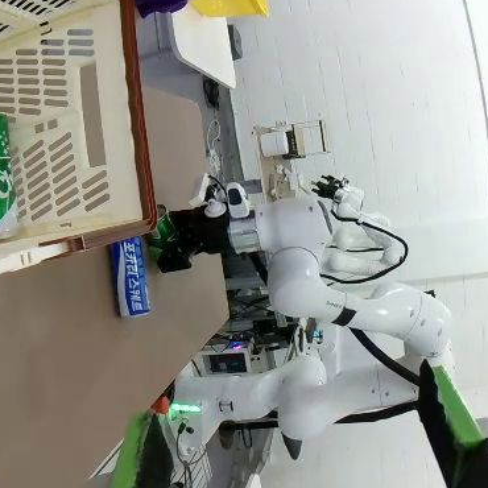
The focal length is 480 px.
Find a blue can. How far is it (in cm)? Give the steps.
Position in the image: (135, 260)
Endpoints: (115, 279), (147, 275)
Span in pixels = sqrt((147 - 115)^2 + (279 - 275)^2) = 32 px
Real span ≈ 5.1 cm
Depth = focal length * real span / span in pixels = 480 * 5.1 / 32 = 76.5 cm
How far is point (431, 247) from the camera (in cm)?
434.2
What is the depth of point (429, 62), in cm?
390.5
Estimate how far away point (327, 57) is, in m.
4.133
